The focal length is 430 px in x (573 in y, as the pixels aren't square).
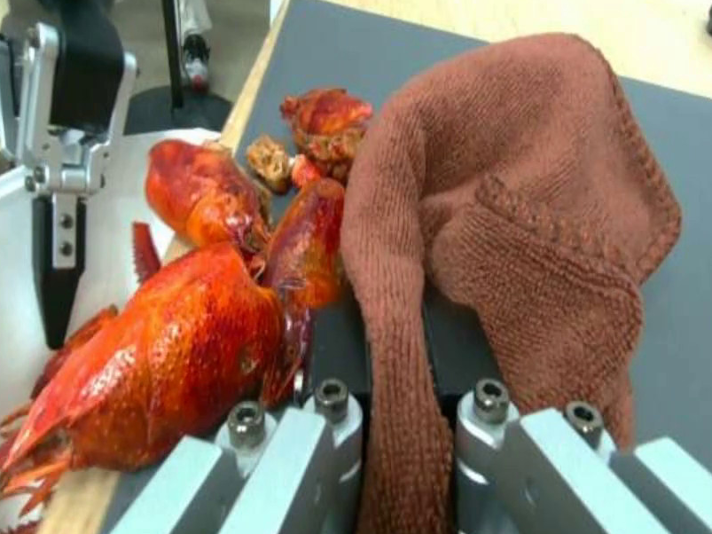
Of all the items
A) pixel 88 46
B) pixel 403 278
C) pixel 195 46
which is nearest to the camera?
pixel 403 278

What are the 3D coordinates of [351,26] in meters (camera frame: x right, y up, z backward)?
(-0.003, 0.130, -0.314)

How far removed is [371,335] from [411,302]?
0.012m

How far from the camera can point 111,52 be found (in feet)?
0.673

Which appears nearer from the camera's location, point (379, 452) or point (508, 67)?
point (379, 452)

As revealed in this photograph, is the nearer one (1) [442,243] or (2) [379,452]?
(2) [379,452]

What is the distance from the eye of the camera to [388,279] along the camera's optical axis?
109 mm

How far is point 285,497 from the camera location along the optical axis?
6.6cm

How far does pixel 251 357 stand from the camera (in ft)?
0.406

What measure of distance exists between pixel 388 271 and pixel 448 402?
2.9 cm

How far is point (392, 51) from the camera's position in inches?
11.96

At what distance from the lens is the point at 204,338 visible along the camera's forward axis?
12.0 centimetres

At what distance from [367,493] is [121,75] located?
199mm

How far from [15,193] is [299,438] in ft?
0.723

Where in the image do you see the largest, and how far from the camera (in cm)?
(180, 350), 11.7 cm

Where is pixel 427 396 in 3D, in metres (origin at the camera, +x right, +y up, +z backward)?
(0.016, -0.021, -0.094)

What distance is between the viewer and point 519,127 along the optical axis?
0.486ft

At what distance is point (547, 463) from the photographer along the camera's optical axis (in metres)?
0.070
